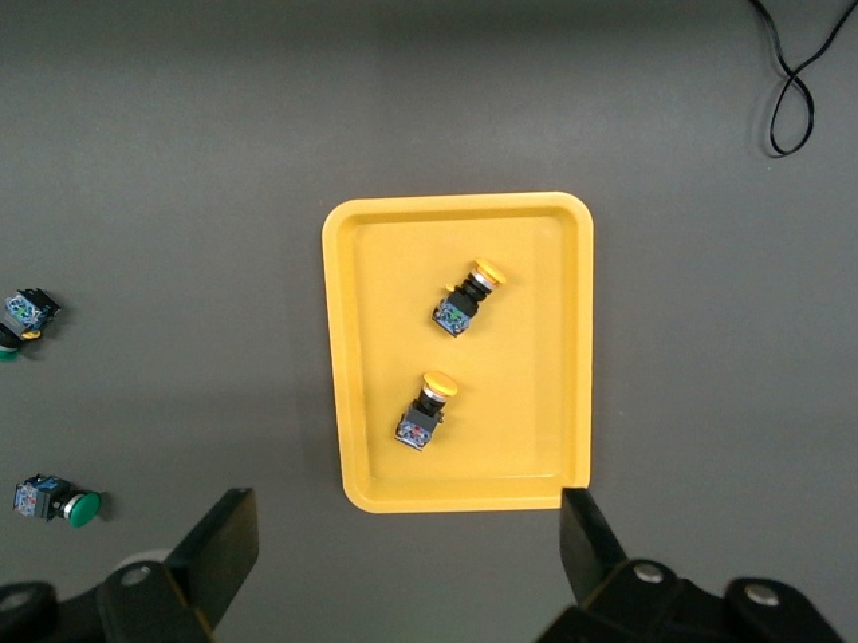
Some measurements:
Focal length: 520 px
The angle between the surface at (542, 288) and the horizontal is 0 deg.
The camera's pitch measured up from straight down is 11 deg.
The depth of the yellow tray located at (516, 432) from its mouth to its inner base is 2.7 centimetres.
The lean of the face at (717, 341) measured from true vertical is 90 deg.
